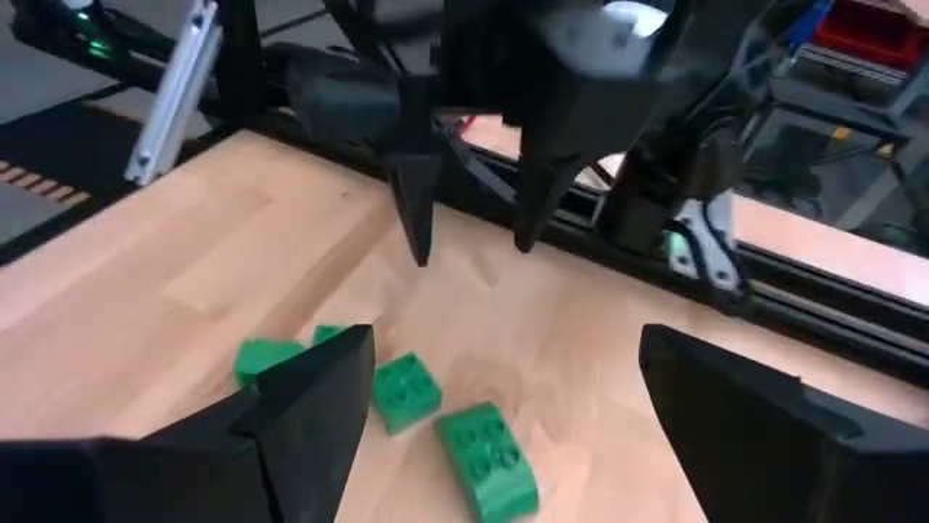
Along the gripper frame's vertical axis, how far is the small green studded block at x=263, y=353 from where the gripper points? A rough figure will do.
down by 8 cm

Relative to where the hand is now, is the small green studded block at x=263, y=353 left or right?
left

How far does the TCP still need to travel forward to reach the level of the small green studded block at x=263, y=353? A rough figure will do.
approx. 12 cm

